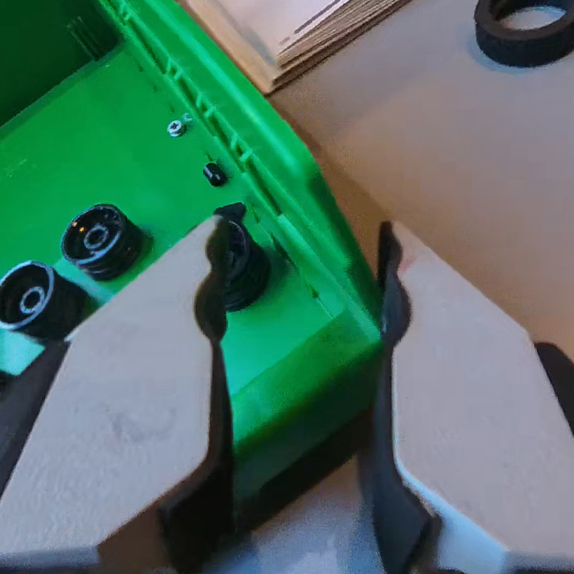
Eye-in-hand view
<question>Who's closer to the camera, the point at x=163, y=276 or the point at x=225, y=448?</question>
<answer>the point at x=225, y=448</answer>
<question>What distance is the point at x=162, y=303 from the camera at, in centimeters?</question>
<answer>10.2 centimeters</answer>
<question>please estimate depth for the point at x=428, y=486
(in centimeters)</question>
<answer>7.0 centimeters</answer>
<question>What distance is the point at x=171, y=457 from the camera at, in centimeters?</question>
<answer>7.5 centimeters</answer>
